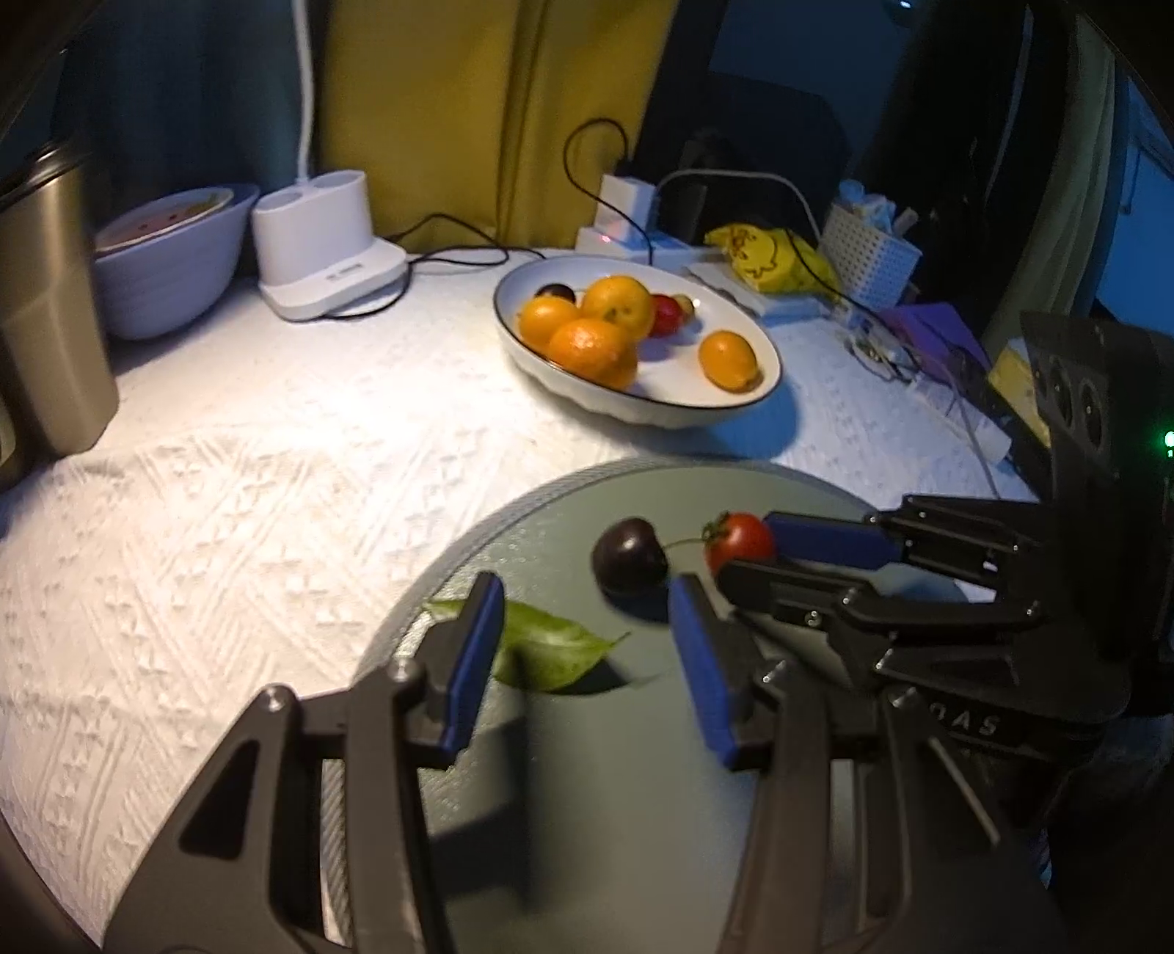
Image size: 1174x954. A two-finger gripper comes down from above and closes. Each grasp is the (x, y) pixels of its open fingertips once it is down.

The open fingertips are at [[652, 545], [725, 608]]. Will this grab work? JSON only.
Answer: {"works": false, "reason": "finger_hits_object"}

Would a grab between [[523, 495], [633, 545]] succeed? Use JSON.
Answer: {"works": false, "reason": "finger_hits_object"}

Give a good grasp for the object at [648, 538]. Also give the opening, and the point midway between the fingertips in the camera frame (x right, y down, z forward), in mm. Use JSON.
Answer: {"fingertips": [[563, 543], [679, 600]], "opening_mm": 47, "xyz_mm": [13, 35, 158]}

